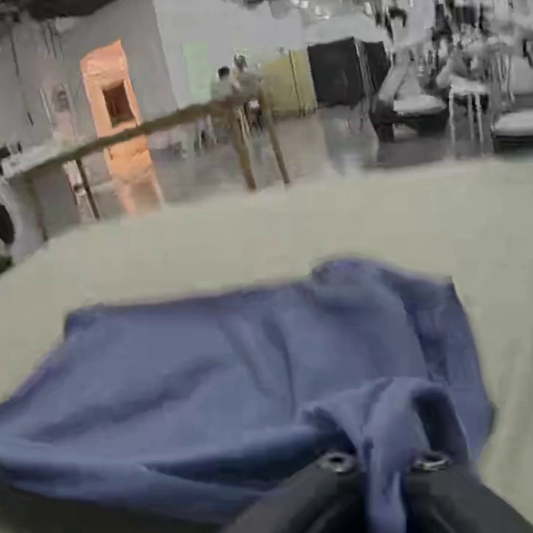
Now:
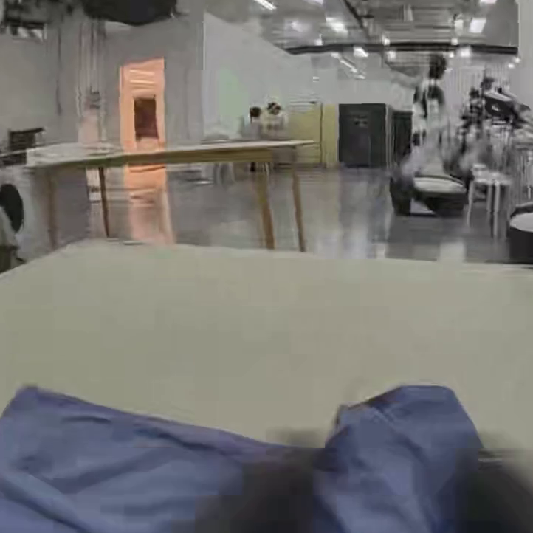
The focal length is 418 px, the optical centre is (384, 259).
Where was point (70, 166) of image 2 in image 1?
[48, 166]
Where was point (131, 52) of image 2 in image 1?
[87, 42]
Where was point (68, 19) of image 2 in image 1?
[17, 28]
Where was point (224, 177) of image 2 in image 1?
[205, 142]
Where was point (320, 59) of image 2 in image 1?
[280, 6]
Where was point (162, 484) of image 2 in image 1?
[134, 428]
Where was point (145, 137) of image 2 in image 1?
[121, 123]
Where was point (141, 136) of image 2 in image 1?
[116, 123]
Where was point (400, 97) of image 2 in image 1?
[368, 28]
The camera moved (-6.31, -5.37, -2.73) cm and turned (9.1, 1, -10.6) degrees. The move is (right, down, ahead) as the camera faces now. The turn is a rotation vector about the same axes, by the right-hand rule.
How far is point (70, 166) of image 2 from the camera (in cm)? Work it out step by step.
Same point in image 1: (48, 166)
Lens distortion: too large to triangulate
Depth ≈ 195.1 cm
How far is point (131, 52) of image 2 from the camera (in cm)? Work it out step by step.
Same point in image 1: (87, 42)
Lens distortion: too large to triangulate
Depth ≈ 629.1 cm
